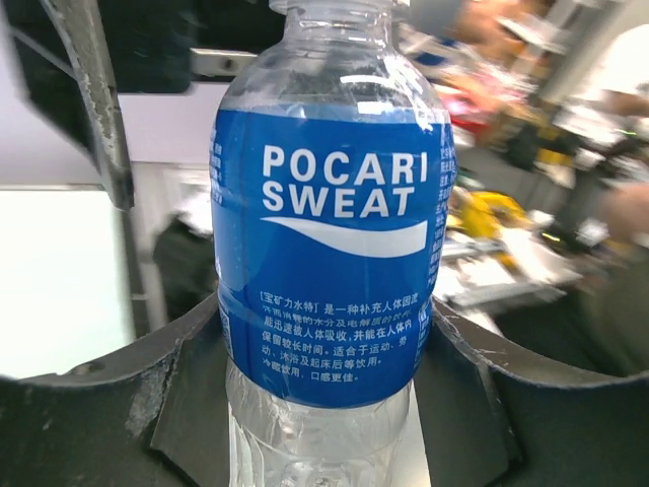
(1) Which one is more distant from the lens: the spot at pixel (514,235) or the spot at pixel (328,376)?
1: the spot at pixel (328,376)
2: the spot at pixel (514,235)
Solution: 2
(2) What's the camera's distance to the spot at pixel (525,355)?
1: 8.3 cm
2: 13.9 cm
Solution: 1
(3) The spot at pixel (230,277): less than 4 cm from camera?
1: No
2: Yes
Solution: 1
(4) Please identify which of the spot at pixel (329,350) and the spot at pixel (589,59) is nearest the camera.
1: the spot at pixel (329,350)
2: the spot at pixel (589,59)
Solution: 1
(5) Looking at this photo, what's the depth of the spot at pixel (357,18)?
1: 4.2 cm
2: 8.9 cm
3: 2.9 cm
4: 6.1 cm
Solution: 2
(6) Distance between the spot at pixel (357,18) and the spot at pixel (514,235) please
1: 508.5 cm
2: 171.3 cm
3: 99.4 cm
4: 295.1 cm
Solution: 3
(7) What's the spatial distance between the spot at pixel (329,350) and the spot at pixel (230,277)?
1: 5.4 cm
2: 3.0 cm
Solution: 2
